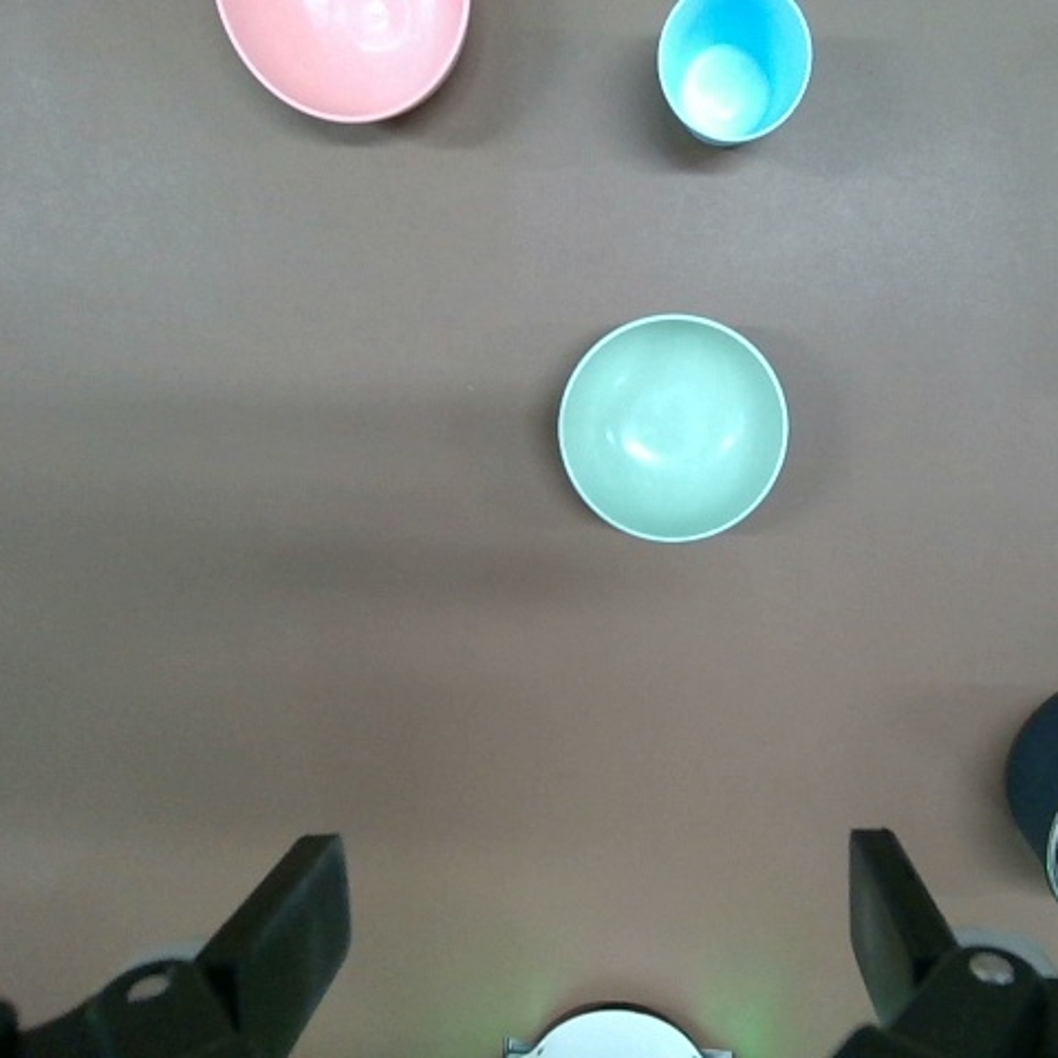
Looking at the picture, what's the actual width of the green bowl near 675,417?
0.139 m.
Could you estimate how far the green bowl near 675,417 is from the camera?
0.547 m.
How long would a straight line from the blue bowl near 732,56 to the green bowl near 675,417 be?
0.214 m.
